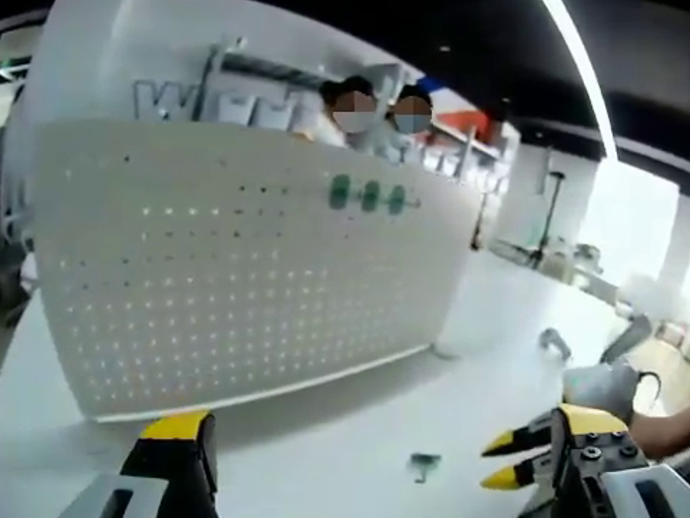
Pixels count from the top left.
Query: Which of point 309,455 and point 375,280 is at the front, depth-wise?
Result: point 309,455
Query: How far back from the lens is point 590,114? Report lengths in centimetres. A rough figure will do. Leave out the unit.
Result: 285
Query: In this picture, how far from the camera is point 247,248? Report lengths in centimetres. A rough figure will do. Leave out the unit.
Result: 34
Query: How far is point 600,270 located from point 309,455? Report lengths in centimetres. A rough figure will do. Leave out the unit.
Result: 380
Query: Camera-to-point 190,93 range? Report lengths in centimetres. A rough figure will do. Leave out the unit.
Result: 211
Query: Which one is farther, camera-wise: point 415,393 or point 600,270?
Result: point 600,270
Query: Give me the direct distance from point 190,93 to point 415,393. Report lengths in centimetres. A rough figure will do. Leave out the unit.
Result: 275
